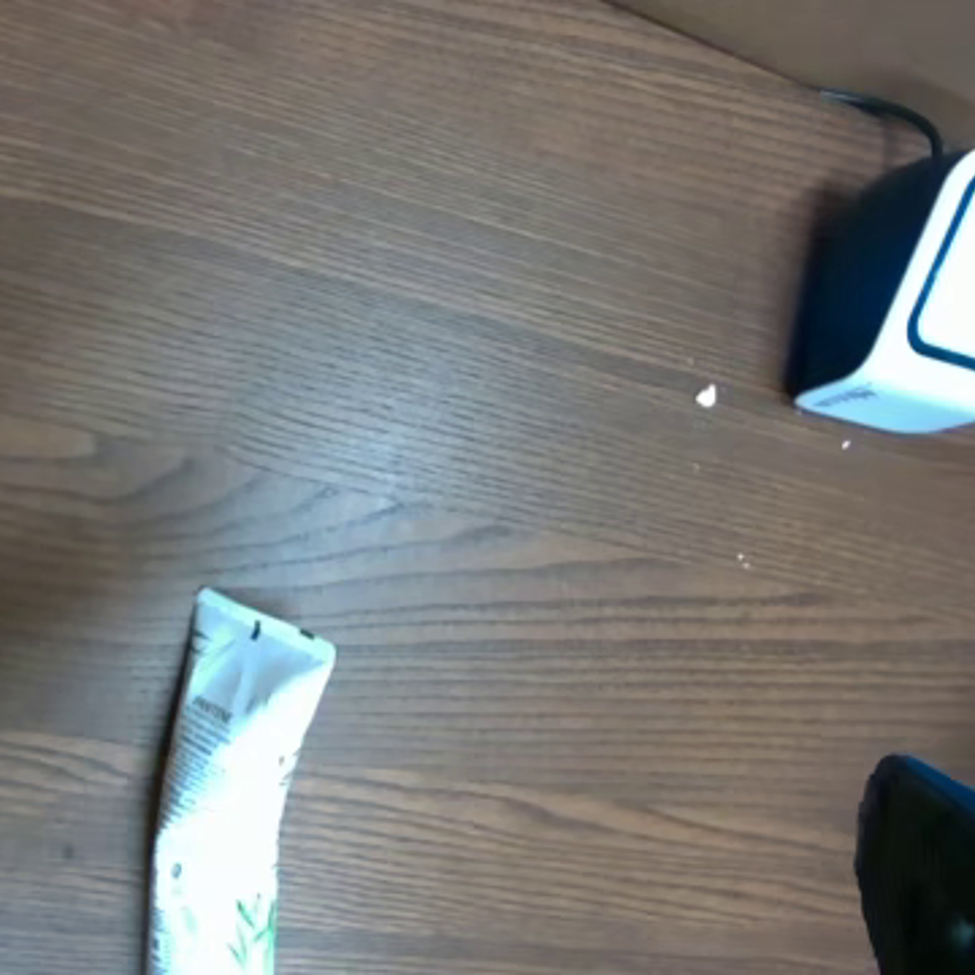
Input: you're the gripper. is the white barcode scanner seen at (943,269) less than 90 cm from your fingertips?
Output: yep
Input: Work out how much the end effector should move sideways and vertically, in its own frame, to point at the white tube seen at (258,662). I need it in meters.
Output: You'd move 0.05 m to the left and 0.13 m down.
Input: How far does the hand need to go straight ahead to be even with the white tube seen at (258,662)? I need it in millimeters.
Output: About 202 mm.
